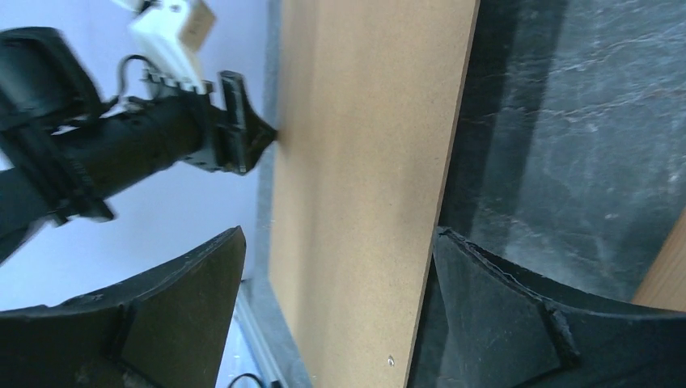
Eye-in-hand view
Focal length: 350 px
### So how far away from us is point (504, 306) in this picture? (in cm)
8.4

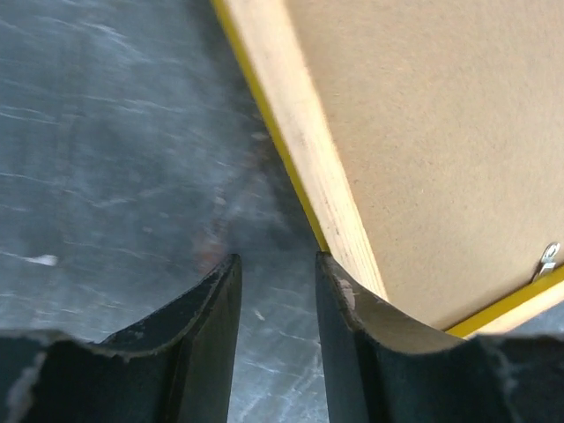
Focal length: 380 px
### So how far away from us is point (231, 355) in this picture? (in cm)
11.8

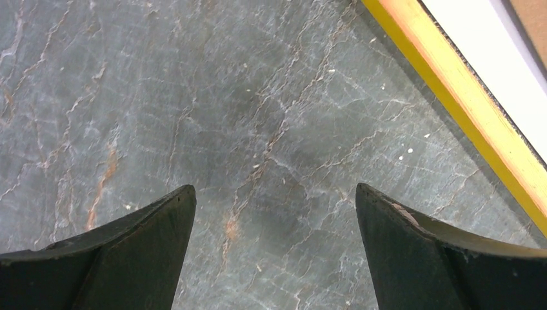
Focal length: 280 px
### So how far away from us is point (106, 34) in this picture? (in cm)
18.4

